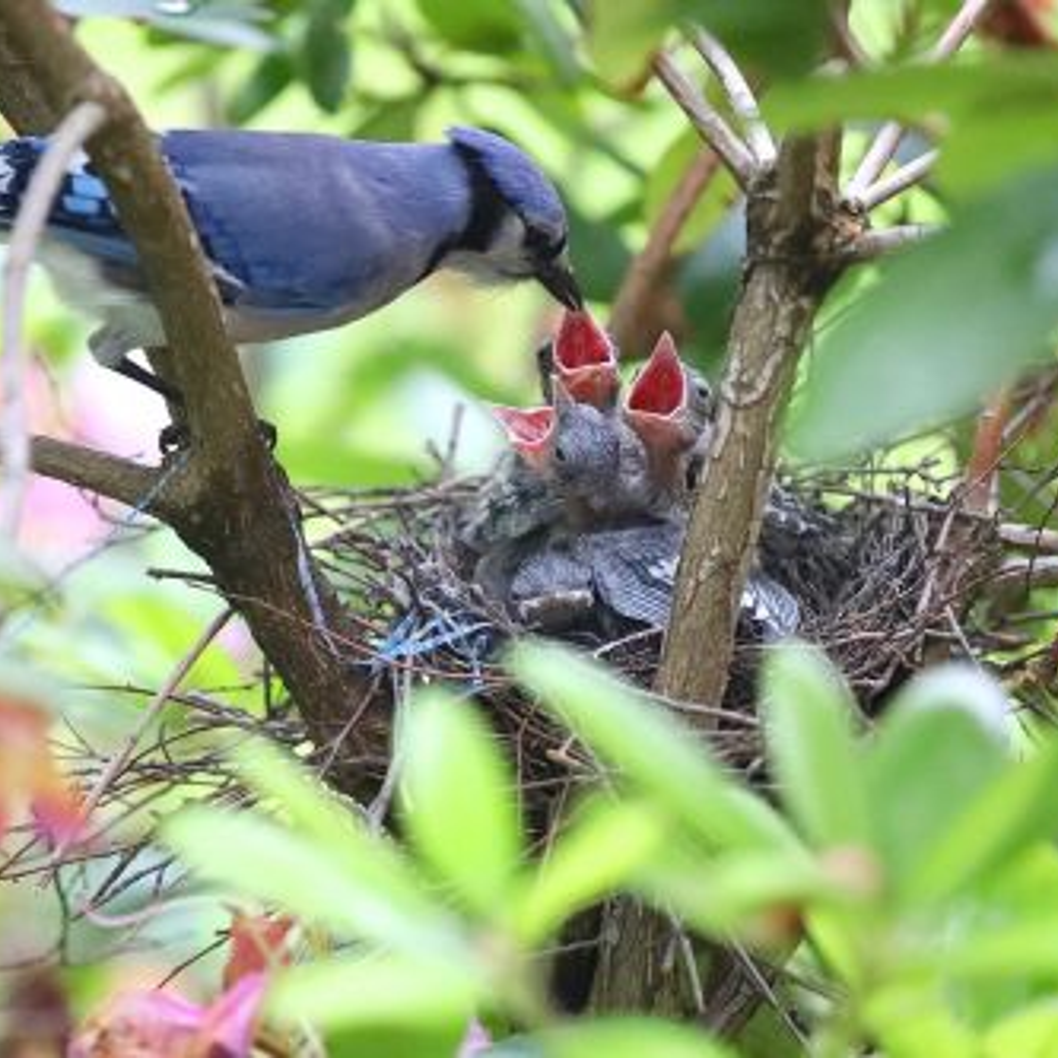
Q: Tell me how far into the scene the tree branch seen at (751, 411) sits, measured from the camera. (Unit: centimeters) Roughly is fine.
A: Its depth is about 99 centimeters.
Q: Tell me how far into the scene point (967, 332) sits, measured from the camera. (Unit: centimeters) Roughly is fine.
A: Its depth is about 71 centimeters.
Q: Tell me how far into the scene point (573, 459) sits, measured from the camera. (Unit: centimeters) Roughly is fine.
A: Its depth is about 136 centimeters.
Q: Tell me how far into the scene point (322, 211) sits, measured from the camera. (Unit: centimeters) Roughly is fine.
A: Its depth is about 136 centimeters.
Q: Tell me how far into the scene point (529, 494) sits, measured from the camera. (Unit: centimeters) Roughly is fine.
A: Its depth is about 140 centimeters.
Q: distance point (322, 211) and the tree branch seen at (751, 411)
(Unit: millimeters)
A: Roughly 402 millimeters in a straight line.
